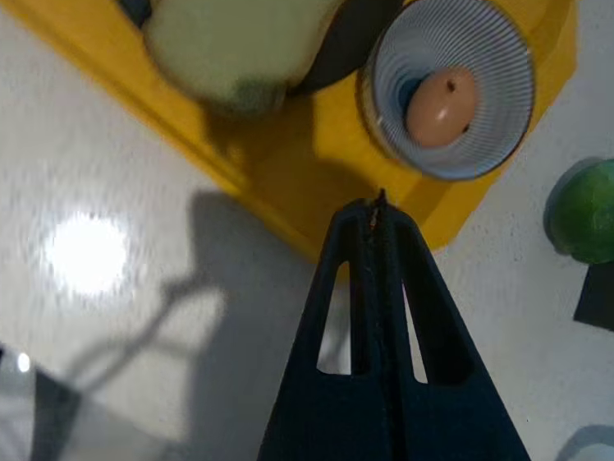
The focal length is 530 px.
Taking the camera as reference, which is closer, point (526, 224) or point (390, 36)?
point (390, 36)

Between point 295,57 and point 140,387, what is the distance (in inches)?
8.69

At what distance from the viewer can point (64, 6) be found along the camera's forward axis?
0.311 meters

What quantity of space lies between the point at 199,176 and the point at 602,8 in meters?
0.316

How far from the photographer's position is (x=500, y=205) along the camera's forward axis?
38.1 centimetres

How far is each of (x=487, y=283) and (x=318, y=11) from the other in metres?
0.221

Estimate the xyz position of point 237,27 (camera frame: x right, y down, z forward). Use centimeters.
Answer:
(-3.7, -10.9, 28.9)

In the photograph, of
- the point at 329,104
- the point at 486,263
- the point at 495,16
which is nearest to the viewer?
the point at 495,16

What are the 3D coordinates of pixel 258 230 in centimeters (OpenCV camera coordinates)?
(-3.2, 0.0, 34.6)

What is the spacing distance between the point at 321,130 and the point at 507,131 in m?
0.114

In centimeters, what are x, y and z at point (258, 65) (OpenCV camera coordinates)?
(-2.6, -8.9, 28.9)

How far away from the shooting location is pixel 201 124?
32.6 centimetres

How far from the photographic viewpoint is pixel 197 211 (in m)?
0.336

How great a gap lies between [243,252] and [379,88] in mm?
133

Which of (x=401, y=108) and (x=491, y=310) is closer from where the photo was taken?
(x=401, y=108)

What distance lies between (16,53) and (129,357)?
0.191 metres

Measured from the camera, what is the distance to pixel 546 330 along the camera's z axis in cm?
39.7

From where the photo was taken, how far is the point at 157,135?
0.329 metres

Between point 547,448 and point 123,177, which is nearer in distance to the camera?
point 123,177

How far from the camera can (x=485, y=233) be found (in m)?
0.380

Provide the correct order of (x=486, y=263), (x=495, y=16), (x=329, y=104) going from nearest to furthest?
(x=495, y=16) < (x=329, y=104) < (x=486, y=263)

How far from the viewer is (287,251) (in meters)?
0.351

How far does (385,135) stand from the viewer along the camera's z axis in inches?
11.82
